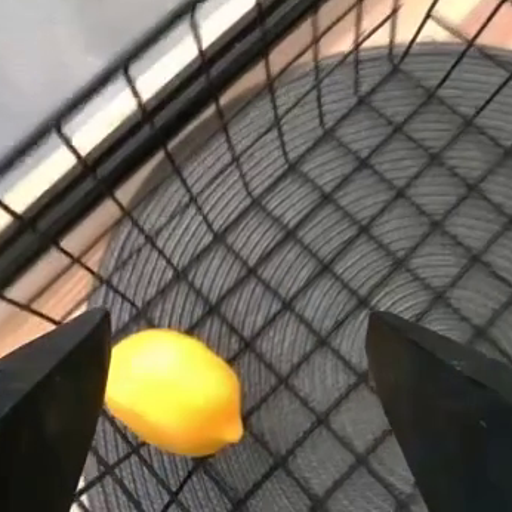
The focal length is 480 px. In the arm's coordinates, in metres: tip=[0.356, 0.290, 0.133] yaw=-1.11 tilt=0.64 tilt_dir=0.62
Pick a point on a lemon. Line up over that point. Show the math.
Lemon: pixel (170, 394)
Where the gripper would land: (260, 364)
Offset right in the image ≈ -0.036 m
Offset up in the image ≈ -0.014 m
Image right, in the arm's axes = (cos(yaw), sin(yaw)) = (cos(-1.11), sin(-1.11)) = (0.445, -0.896)
Image up, in the arm's axes = (-sin(yaw), cos(yaw)) = (0.896, 0.445)
Move = offset right × image right + offset up × image up = -0.036 × (0.445, -0.896) + (-0.014) × (0.896, 0.445) = (-0.029, 0.026) m
New position = tip + move = (0.356, 0.290) + (-0.029, 0.026) = (0.327, 0.316) m
Distance to move = √((-0.029)² + 0.026²) = 0.039 m
Lined up before the move (within 0.02 m)? 0.039 ≥ 0.02, so no
